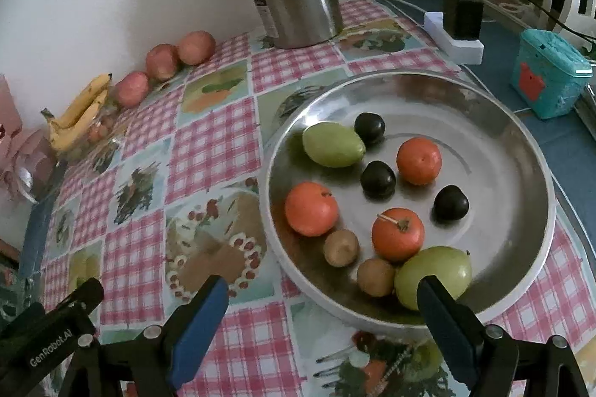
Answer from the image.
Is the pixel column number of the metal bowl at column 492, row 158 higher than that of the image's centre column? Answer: yes
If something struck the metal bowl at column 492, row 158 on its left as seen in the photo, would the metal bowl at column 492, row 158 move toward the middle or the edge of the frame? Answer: the edge
